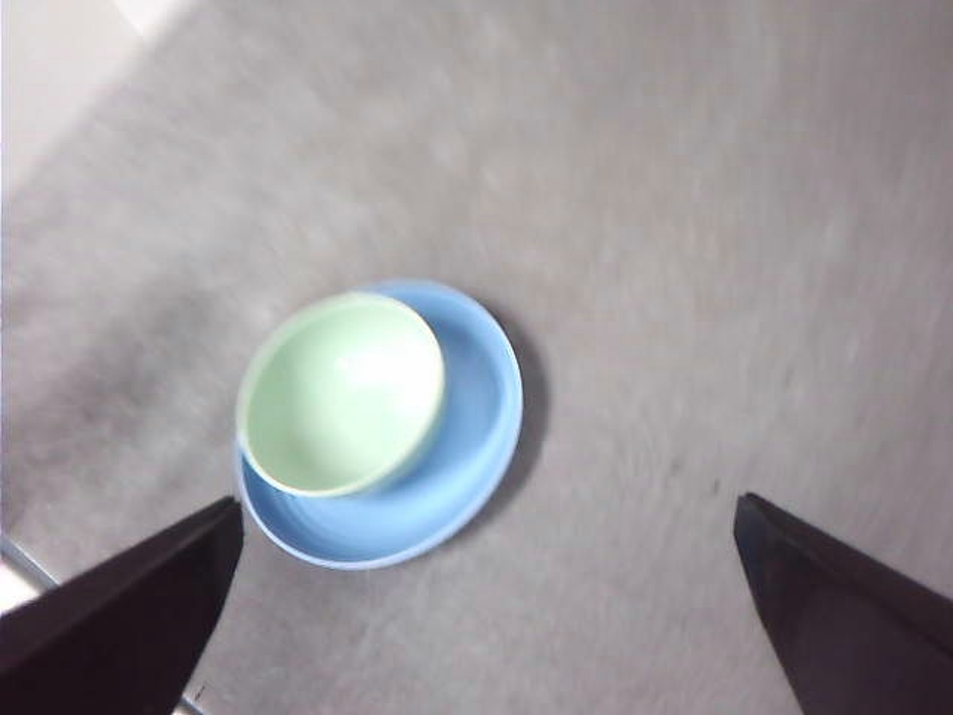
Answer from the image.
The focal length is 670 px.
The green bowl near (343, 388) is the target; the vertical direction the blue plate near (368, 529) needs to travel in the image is up.
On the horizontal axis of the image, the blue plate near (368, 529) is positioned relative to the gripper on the left.
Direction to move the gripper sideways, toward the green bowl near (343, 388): left.
